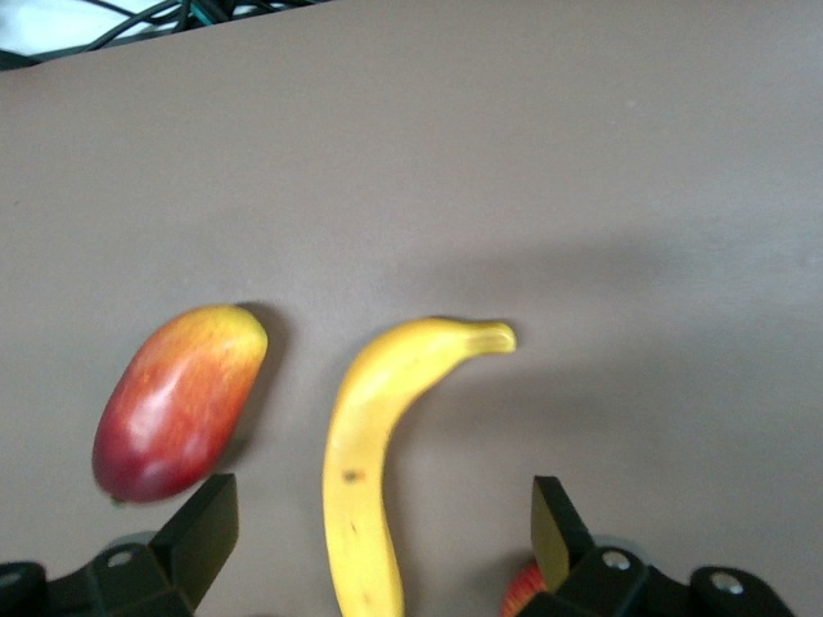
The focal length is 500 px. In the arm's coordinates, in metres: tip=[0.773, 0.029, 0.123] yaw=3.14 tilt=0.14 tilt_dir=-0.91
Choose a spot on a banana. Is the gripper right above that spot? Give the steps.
Banana: pixel (368, 451)
Going straight down, the gripper lands at: (417, 425)
Gap right in the picture: about -0.021 m
Gap up in the picture: about -0.005 m
Picture right, in the arm's axes = (cos(yaw), sin(yaw)) = (cos(3.14), sin(3.14)) = (-1.000, 0.002)
Picture up, in the arm's axes = (-sin(yaw), cos(yaw)) = (-0.002, -1.000)
Move = gap right * picture right + gap up * picture up = -0.021 * (-1.000, 0.002) + (-0.005) * (-0.002, -1.000) = (0.021, 0.005) m
Target = tip + move = (0.773, 0.029) + (0.021, 0.005) = (0.794, 0.034) m
Length of the move = sqrt(0.021^2 + 0.005^2) = 0.022 m
Lined up (within 0.02 m)? 0.022 >= 0.02, so no
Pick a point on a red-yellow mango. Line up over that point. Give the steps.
Red-yellow mango: pixel (178, 401)
Going straight down, the gripper lands at: (417, 425)
Gap right in the picture: about -0.113 m
Gap up in the picture: about 0.024 m
Picture right, in the arm's axes = (cos(yaw), sin(yaw)) = (cos(3.14), sin(3.14)) = (-1.000, 0.002)
Picture up, in the arm's axes = (-sin(yaw), cos(yaw)) = (-0.002, -1.000)
Move = gap right * picture right + gap up * picture up = -0.113 * (-1.000, 0.002) + 0.024 * (-0.002, -1.000) = (0.113, -0.024) m
Target = tip + move = (0.773, 0.029) + (0.113, -0.024) = (0.886, 0.005) m
Length of the move = sqrt(0.113^2 + (-0.024)^2) = 0.116 m
Lined up already (within 0.02 m)? 0.116 >= 0.02, so no
